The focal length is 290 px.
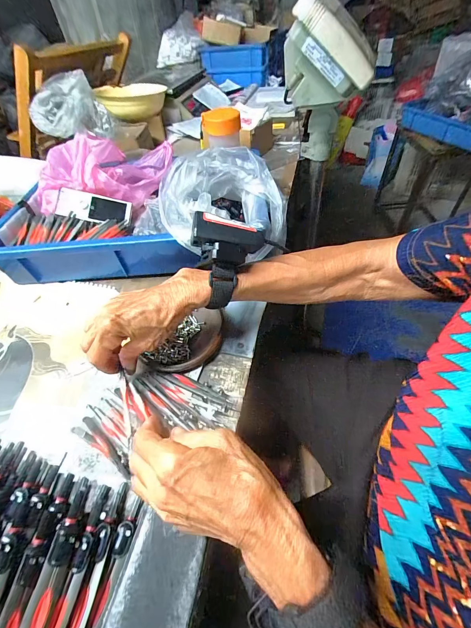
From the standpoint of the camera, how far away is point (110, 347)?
0.885 feet

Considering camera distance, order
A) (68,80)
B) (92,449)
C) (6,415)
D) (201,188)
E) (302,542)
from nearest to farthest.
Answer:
1. (302,542)
2. (92,449)
3. (6,415)
4. (201,188)
5. (68,80)

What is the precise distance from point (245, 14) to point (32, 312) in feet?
6.256

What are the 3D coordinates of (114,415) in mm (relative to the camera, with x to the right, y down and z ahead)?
(-129, 108, 307)

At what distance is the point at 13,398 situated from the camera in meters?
0.334

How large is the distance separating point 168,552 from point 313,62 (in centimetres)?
65.2

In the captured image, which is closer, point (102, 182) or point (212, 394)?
point (212, 394)

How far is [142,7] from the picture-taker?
3.326 feet

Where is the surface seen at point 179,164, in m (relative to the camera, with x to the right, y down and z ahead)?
(-0.081, -0.217, 0.416)

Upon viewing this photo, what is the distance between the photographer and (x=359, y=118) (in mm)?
1832

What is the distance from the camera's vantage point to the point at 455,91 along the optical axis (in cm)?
106.1

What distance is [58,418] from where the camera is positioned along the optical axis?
312 mm

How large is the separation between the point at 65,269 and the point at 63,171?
20.7 cm

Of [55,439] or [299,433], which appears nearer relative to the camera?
[55,439]

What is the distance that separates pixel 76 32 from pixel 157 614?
162.5cm

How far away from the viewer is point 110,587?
8.41 inches

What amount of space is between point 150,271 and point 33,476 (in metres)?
0.283

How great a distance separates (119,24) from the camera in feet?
3.389

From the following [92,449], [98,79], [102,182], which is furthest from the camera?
[98,79]

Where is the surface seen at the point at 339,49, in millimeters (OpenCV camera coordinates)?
(158, -402, 436)

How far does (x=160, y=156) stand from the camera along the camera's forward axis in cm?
54.8

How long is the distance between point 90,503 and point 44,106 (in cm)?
77.5

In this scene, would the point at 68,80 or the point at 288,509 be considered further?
the point at 68,80
